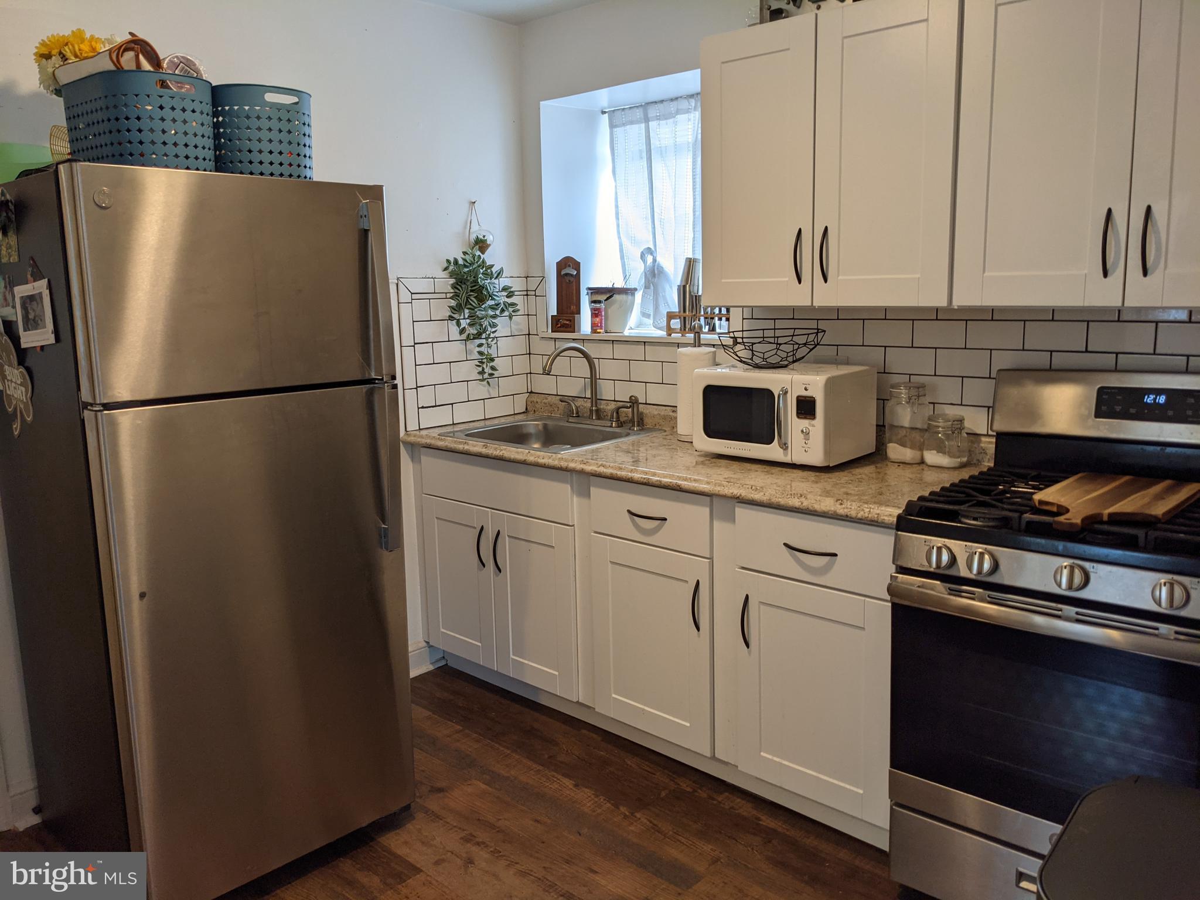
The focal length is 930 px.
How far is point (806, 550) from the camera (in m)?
2.293
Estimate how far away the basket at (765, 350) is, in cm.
280.8
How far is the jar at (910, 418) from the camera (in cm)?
269.6
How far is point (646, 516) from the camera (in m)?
2.646
